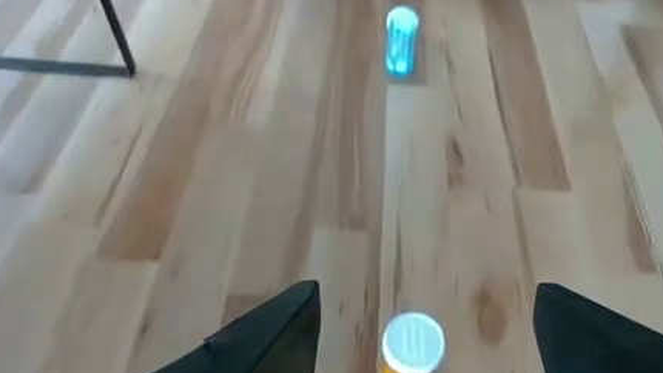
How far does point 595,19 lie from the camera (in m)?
0.467

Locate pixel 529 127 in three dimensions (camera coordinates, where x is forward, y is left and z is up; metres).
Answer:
(0.374, -0.153, 0.046)

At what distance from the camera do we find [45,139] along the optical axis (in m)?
0.376

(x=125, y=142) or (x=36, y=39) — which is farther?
(x=36, y=39)

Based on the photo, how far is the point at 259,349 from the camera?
72 millimetres

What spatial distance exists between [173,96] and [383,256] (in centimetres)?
21.2

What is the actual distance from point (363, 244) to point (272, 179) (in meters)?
0.080

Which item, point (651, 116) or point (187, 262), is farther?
point (651, 116)

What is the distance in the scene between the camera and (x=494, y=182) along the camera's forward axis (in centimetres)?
34.0

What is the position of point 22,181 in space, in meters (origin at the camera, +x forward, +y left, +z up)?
(0.352, 0.200, 0.003)

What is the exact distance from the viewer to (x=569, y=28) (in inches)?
18.03

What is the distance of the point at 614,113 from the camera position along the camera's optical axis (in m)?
0.383

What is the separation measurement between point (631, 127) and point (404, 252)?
0.727 ft

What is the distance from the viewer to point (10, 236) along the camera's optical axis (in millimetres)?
324

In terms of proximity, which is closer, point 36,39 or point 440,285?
point 440,285

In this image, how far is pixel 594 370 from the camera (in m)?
0.076

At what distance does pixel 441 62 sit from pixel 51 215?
311mm

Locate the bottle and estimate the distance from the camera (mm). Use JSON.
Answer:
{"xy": [412, 361], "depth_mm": 205}
